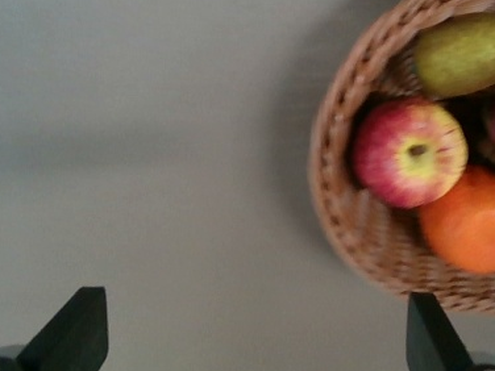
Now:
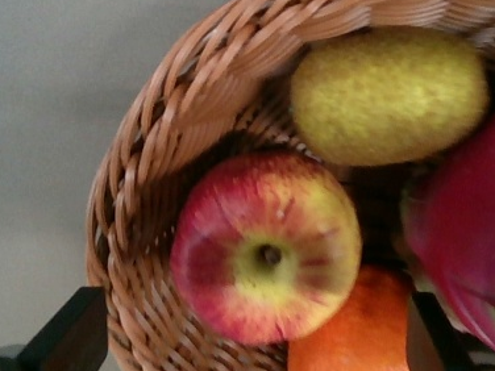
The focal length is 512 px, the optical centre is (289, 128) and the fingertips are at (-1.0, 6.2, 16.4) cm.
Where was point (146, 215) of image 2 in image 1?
[340, 142]
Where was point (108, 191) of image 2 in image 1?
[327, 127]
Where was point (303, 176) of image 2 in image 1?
[430, 104]
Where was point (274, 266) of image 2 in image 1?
[421, 157]
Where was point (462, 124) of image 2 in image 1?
out of view
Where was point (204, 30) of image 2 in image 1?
[373, 32]
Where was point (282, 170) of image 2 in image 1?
[417, 103]
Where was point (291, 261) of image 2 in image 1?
[430, 151]
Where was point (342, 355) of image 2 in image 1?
[464, 207]
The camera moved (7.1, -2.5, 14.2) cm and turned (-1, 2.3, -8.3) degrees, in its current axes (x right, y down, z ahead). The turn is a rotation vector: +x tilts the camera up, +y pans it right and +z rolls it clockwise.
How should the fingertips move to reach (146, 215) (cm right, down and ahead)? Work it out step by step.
Same point in image 1: (340, 142)
Lens distortion: small
With the camera's turn undone = (340, 142) rotated by (1, -2.3, 8.3) degrees = (317, 139)
Shift in x = 317 - 146 = 171 px
Pixels from centre = 317 - 289 = 28 px
Depth = (focal length * move right - pixels from centre * move ahead) / shift = (512 * 7.1 - 28 * 14.2) / 171 = (3635.2 - 397.6) / 171 = 3237.6 / 171 = 18.9 cm
Right of the camera = (x - centre x) * depth / focal length = (146 - 289) * 18.9 / 512 = -5.3 cm
Down from the camera = (y - centre y) * depth / focal length = (215 - 128) * 18.9 / 512 = 3.2 cm
Offset = (right, down, depth) - fingertips = (-5.3, 3.2, 18.9) - (-1.0, 6.2, 16.4) = (-4.3, -3.0, 2.5) cm
Would the fingertips close on that exact spot? no
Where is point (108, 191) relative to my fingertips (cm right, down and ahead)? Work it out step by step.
Same point in image 1: (327, 127)
Lens distortion: small
With the camera's turn undone = (327, 127) rotated by (1, -2.3, 8.3) degrees = (307, 122)
Shift in x = 307 - 108 = 199 px
Pixels from centre = 307 - 289 = 18 px
Depth = (focal length * move right - pixels from centre * move ahead) / shift = (512 * 7.1 - 18 * 14.2) / 199 = (3635.2 - 255.6) / 199 = 3379.6 / 199 = 17.0 cm
Right of the camera = (x - centre x) * depth / focal length = (108 - 289) * 17.0 / 512 = -6.0 cm
Down from the camera = (y - centre y) * depth / focal length = (191 - 128) * 17.0 / 512 = 2.1 cm
Offset = (right, down, depth) - fingertips = (-6.0, 2.1, 17.0) - (-1.0, 6.2, 16.4) = (-5.0, -4.1, 0.6) cm
Would the fingertips close on that exact spot? no
